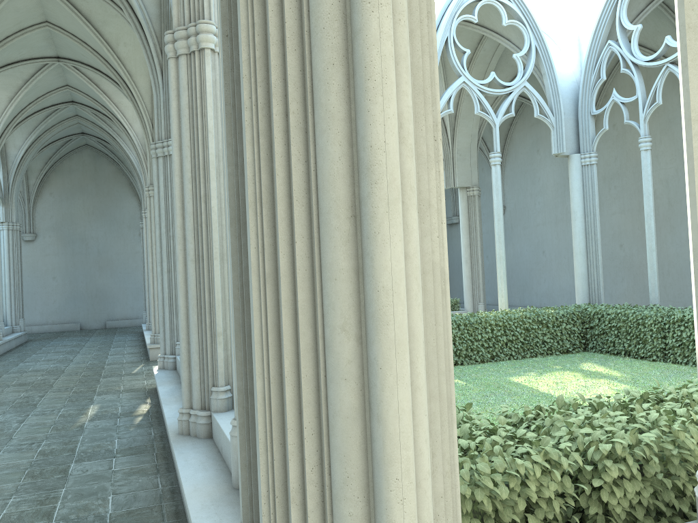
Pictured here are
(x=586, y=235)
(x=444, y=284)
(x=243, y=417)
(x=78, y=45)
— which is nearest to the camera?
(x=444, y=284)

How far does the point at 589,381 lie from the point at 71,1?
1199cm

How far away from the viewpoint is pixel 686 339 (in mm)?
9285

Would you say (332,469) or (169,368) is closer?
(332,469)

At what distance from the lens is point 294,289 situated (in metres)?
1.88

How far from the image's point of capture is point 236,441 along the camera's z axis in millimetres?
3990

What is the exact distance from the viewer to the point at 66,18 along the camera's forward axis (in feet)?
42.8

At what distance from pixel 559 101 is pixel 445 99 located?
8.64ft

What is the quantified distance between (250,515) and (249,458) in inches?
8.4

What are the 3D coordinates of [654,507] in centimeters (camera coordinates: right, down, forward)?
(148, 119, 293)

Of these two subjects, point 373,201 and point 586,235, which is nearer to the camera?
point 373,201

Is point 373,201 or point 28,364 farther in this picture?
point 28,364

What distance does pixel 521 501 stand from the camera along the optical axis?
2.64 m

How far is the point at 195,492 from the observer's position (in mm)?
3969

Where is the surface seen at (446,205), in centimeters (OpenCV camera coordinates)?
(428, -246, 2645)

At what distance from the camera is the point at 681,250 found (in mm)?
15531

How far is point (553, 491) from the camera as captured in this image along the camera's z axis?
9.24 ft

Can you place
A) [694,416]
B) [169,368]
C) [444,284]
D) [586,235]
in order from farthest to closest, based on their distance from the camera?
[586,235] → [169,368] → [694,416] → [444,284]

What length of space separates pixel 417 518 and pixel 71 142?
25.3 metres

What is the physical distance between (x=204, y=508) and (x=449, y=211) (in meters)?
23.5

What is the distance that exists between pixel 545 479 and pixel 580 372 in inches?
283

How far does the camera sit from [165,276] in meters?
9.81

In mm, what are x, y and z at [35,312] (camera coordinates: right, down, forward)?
(-12817, 2101, 24682)
